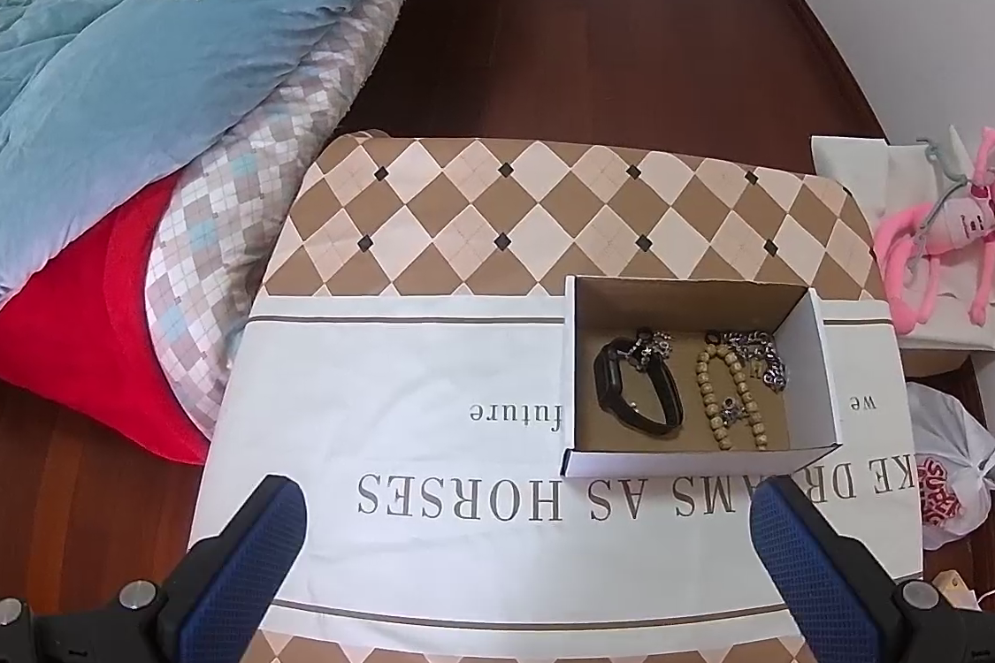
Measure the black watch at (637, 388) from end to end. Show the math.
True size ≈ 7.0 cm
Edges: (628, 337), (645, 432)
Size in the image = √((645 - 628)² + (432 - 337)²) = 97 px
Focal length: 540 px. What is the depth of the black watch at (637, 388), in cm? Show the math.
Distance = focal length · true size / size in the image = 540 · 7.0 / 97 = 39.0 cm
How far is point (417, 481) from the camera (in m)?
0.36
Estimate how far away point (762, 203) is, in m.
0.48
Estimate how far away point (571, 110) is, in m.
1.19
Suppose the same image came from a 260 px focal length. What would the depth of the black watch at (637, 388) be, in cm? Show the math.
Distance = focal length · true size / size in the image = 260 · 7.0 / 97 = 18.8 cm
